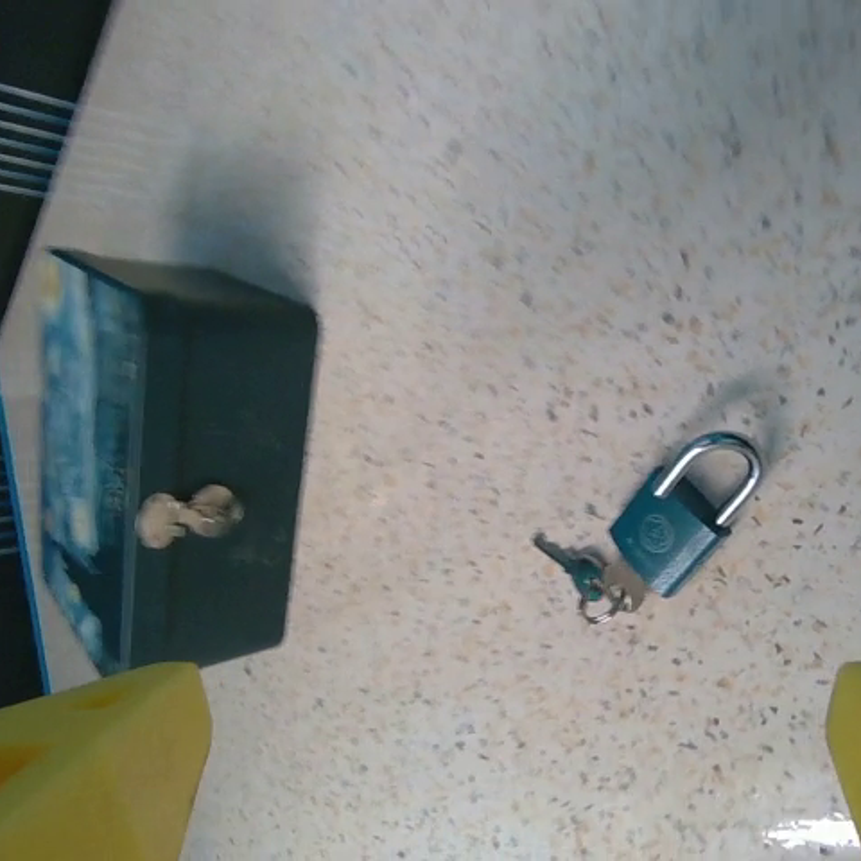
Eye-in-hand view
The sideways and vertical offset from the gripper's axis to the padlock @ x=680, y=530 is 1.6 in to the right and 1.0 in down.
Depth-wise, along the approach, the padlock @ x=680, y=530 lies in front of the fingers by 3.0 in.
